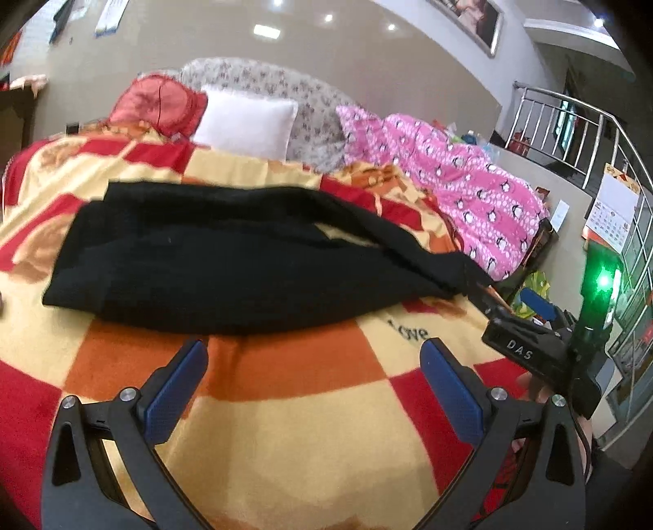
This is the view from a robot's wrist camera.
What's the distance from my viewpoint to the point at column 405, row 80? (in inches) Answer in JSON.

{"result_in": 48.7}

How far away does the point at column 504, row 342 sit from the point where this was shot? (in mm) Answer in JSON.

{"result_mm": 131}

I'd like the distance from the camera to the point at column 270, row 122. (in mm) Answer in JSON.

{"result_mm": 818}

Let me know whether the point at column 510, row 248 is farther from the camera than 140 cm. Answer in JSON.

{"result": false}

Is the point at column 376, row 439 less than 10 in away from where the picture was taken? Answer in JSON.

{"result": true}

